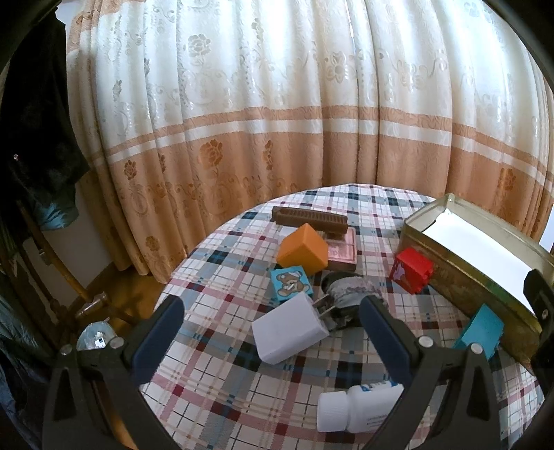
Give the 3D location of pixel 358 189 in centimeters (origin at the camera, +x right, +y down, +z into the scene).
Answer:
(17.8, -9.6, 39.8)

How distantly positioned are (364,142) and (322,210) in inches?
8.70

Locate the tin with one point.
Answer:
(461, 277)

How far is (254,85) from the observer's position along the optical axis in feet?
1.28

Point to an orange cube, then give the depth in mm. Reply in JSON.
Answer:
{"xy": [304, 249], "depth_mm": 202}

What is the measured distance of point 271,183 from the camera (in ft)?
1.76

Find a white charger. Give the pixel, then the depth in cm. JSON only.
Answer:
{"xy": [289, 334], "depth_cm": 14.0}

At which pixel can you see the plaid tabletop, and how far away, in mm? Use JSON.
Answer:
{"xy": [215, 263], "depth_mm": 249}

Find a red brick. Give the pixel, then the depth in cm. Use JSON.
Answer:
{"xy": [411, 269], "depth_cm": 18.1}

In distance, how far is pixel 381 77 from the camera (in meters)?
0.31

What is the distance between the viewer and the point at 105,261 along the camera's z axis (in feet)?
3.47

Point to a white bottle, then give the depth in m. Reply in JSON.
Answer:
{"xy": [357, 408], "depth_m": 0.087}

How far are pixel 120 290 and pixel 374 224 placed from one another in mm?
1287

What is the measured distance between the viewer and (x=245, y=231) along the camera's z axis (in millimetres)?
303

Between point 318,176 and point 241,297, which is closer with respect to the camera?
point 241,297

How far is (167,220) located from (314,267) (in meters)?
0.79

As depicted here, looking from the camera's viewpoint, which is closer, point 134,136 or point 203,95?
point 203,95

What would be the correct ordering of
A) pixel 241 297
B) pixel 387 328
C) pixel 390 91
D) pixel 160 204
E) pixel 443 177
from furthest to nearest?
pixel 160 204
pixel 443 177
pixel 390 91
pixel 241 297
pixel 387 328

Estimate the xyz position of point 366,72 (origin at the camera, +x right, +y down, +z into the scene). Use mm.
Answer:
(206, -356, 319)

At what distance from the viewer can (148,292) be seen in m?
0.97

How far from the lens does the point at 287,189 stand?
61.1 cm

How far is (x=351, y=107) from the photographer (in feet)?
1.26

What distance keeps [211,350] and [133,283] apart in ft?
3.79
